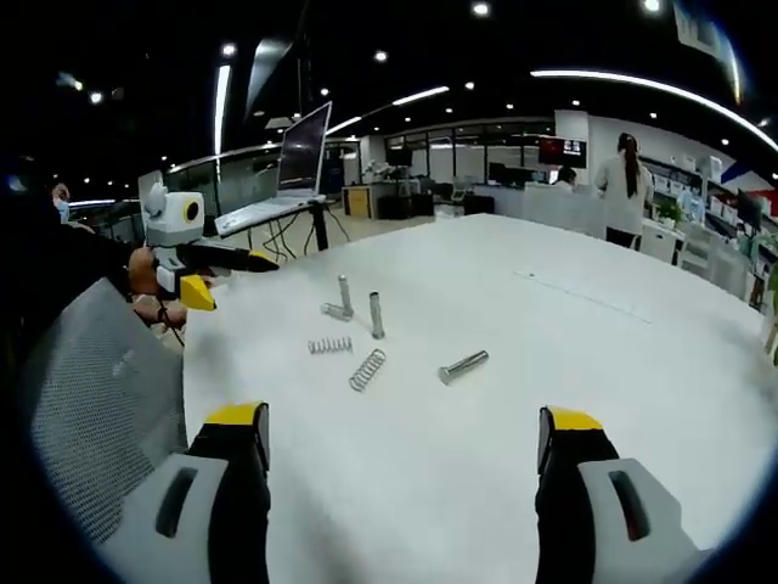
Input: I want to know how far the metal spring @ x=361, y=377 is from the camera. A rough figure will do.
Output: 0.26 m
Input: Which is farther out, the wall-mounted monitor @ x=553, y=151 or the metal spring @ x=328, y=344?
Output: the wall-mounted monitor
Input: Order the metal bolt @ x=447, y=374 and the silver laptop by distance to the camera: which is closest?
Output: the metal bolt
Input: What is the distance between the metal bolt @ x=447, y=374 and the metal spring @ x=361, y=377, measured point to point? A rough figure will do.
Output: 0.09 m
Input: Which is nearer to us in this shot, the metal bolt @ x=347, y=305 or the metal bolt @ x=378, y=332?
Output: the metal bolt @ x=378, y=332
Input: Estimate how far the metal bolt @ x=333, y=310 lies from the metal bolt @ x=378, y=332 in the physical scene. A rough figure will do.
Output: 0.10 m
